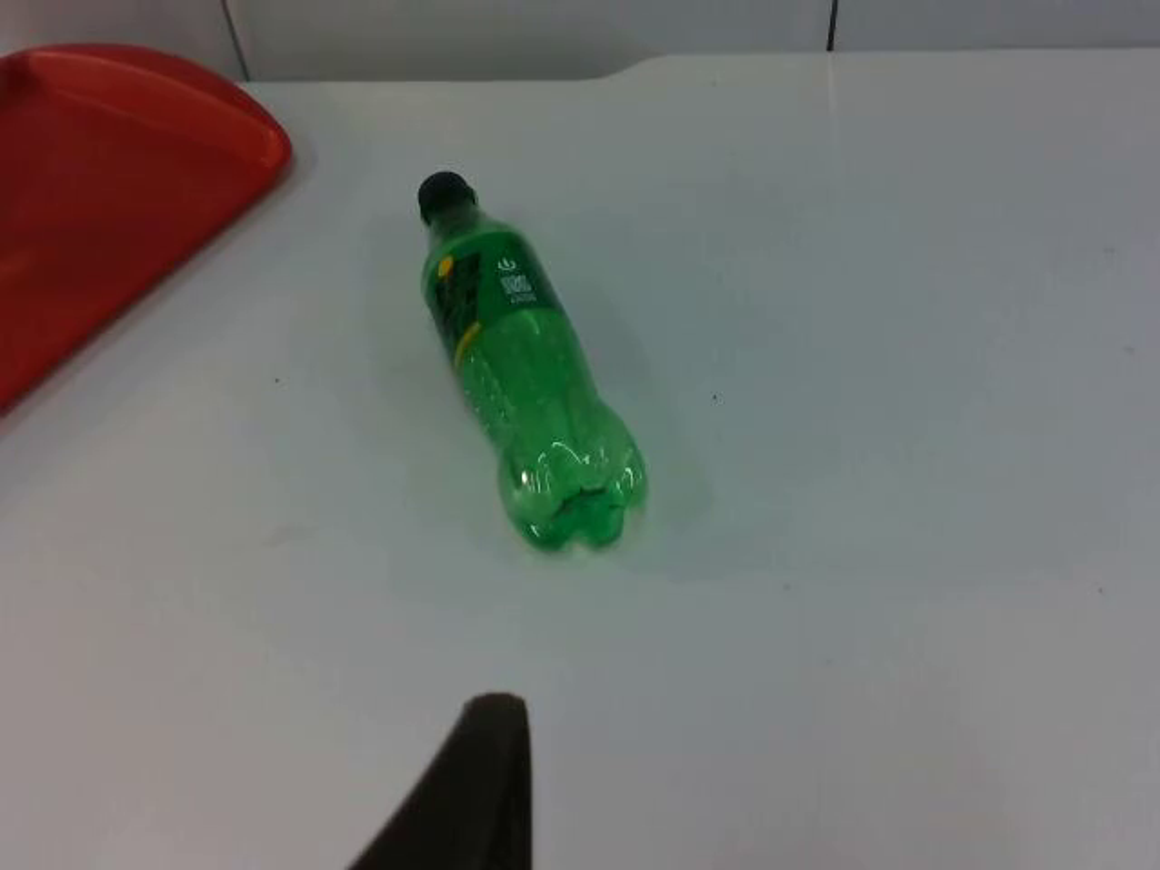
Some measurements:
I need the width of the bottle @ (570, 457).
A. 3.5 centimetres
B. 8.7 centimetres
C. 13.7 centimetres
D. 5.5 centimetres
D. 5.5 centimetres
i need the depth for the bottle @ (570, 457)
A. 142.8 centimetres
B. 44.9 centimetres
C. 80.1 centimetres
B. 44.9 centimetres
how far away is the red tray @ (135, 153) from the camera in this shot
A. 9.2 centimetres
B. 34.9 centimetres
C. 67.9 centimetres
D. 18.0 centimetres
C. 67.9 centimetres
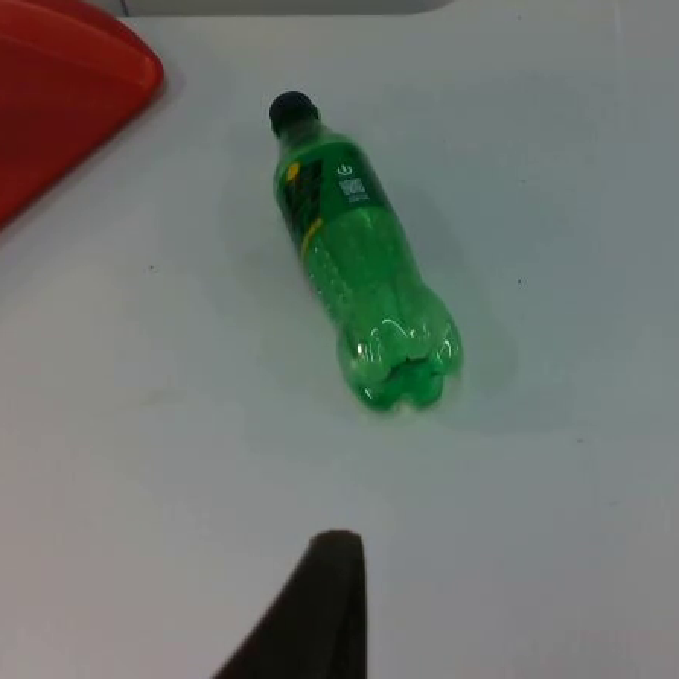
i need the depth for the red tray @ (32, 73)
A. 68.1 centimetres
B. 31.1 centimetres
A. 68.1 centimetres
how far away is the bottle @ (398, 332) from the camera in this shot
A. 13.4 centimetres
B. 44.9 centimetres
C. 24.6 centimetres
B. 44.9 centimetres
